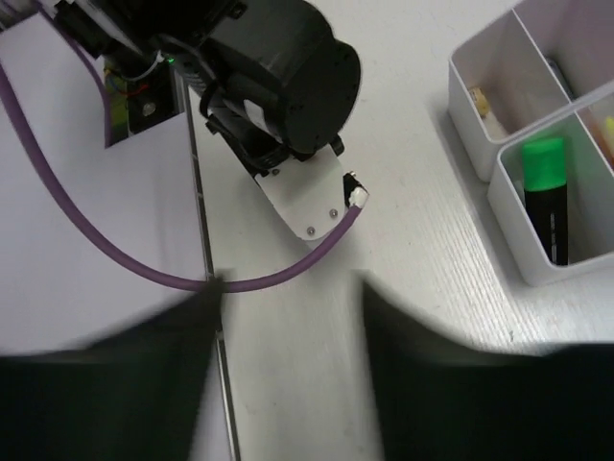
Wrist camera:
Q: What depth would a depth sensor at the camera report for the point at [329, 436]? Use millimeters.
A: 313 mm
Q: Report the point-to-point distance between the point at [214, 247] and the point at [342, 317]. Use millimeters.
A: 158 mm
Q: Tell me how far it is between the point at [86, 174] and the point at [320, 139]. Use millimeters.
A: 422 mm
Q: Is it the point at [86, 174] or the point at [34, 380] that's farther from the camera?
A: the point at [86, 174]
